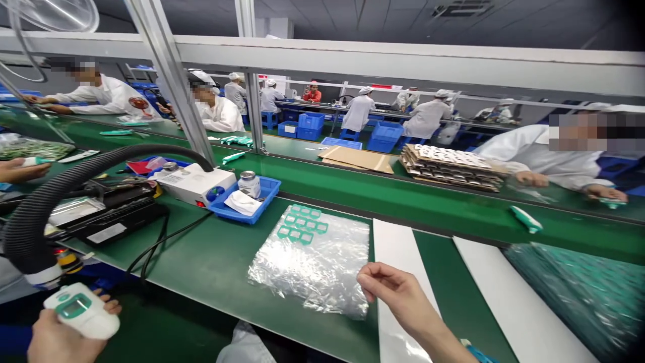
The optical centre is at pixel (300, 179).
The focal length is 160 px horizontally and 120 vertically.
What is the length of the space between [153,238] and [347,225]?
49.0cm

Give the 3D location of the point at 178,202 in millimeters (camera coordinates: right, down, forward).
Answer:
(-390, 98, 501)

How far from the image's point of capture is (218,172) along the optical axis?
1.594ft

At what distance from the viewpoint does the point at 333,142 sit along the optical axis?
177.0 centimetres

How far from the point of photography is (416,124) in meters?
2.70

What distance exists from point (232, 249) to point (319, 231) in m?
0.22

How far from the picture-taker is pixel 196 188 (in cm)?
42.0

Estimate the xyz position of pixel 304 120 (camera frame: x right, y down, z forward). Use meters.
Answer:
(0.062, -1.416, 2.875)

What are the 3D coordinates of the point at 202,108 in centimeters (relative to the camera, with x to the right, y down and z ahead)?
(-75.9, -72.9, 121.2)

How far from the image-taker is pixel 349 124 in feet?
10.06

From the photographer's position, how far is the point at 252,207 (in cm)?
47.6

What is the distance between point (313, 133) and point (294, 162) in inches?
100.01

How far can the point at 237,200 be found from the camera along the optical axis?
474 millimetres

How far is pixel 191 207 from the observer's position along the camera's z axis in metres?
0.49

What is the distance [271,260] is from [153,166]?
1.936 ft

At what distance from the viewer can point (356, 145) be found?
1.71 metres
